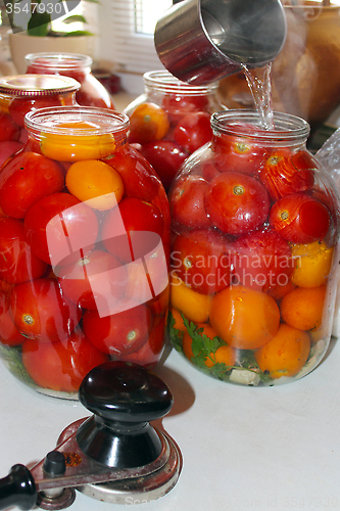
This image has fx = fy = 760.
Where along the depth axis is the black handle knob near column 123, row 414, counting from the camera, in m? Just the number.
0.559
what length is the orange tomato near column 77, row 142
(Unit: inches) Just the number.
2.4
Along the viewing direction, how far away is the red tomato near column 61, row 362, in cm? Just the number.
63.8
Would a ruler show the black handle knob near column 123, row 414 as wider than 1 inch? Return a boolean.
True
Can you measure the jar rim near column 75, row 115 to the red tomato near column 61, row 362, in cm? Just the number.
21.4
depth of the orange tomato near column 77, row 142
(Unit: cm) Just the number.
61.3
